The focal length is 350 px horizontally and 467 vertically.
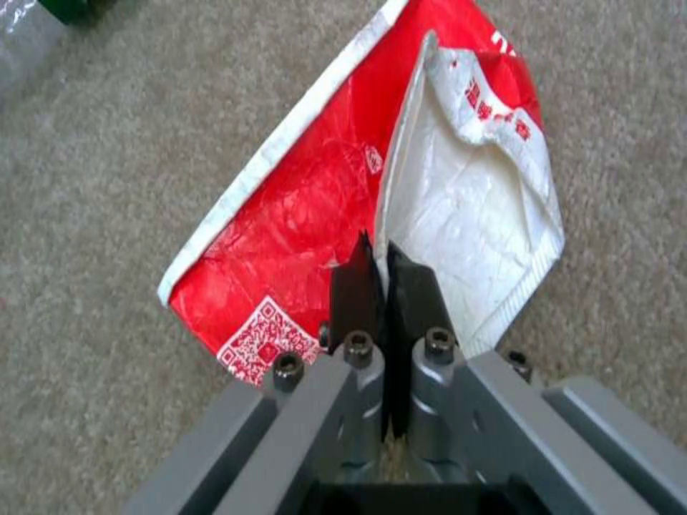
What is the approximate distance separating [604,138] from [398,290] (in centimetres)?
10.6

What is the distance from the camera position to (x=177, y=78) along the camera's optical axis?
0.173 m

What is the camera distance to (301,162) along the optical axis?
5.33 inches

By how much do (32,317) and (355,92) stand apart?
0.155 m

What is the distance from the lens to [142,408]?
136 millimetres

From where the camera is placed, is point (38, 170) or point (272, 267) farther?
point (38, 170)

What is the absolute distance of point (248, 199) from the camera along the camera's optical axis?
13.4 cm

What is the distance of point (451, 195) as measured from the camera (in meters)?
0.134

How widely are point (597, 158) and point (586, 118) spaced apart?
0.015 m

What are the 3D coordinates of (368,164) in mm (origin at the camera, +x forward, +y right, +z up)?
(138, 9, 28)

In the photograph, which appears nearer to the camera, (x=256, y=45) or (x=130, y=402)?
(x=130, y=402)

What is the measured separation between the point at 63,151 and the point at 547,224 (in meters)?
0.219

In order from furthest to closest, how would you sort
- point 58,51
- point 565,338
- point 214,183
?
point 58,51 → point 214,183 → point 565,338

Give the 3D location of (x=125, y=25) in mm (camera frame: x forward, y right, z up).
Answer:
(184, -117, 93)

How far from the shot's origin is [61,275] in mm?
153

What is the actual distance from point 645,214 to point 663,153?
0.073 feet

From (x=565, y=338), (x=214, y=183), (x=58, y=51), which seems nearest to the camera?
(x=565, y=338)

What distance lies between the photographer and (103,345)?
0.144 m

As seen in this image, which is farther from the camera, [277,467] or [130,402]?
[130,402]

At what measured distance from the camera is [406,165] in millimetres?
134

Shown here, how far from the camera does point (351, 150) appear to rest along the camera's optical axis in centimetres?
13.7

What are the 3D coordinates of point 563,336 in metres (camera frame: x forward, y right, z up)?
(0.127, 0.080, -0.021)

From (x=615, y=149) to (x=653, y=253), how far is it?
0.113 ft
